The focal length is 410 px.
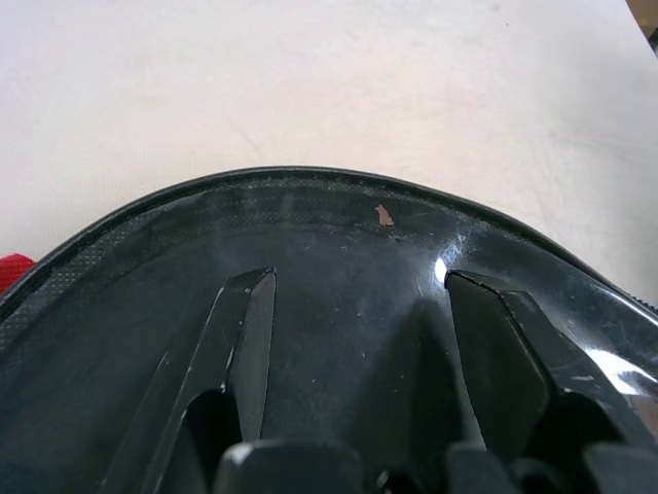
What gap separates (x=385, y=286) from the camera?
0.108 metres

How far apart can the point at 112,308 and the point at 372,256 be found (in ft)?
0.219

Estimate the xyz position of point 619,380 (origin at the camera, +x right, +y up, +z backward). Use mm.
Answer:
(75, -34, -103)

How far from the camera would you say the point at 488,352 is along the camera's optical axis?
2.93 inches

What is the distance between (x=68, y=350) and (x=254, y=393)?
4.9 cm

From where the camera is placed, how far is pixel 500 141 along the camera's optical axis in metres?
0.179

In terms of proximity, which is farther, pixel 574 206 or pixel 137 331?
pixel 574 206

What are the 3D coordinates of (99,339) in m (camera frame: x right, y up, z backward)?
(-0.053, -0.021, -0.093)

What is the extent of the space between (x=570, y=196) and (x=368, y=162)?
0.268 feet

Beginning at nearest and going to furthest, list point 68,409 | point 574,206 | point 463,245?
1. point 68,409
2. point 463,245
3. point 574,206

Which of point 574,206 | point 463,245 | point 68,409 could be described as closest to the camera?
point 68,409

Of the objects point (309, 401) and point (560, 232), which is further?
point (560, 232)

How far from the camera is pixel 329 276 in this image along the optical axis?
107mm

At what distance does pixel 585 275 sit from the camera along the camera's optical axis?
0.108m

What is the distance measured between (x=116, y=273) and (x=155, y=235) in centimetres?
1.3

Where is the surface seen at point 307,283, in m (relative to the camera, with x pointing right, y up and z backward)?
(-0.005, -0.009, -0.105)

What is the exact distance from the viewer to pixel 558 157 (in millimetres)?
175

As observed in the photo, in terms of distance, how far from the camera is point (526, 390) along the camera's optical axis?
0.202ft

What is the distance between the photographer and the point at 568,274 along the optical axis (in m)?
0.108

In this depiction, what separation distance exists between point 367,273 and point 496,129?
0.117 metres

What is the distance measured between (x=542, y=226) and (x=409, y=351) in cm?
8.6

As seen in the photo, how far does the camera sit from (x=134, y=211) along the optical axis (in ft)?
0.348

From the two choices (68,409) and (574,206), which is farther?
(574,206)
